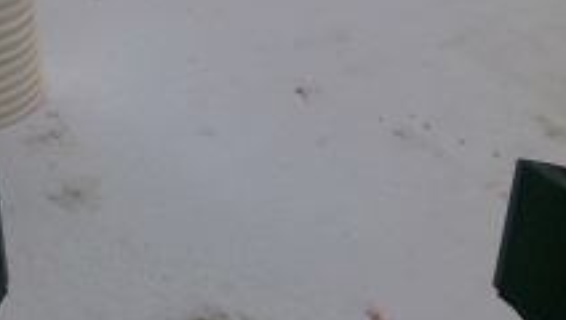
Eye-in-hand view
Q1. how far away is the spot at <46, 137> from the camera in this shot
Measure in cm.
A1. 21.4cm

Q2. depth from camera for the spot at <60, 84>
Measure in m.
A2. 0.249m

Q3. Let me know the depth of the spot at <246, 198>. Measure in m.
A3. 0.204m

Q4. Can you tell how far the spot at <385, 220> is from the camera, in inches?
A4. 8.1in

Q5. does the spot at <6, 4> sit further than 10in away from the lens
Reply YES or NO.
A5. NO

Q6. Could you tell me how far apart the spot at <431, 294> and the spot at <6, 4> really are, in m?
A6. 0.174m

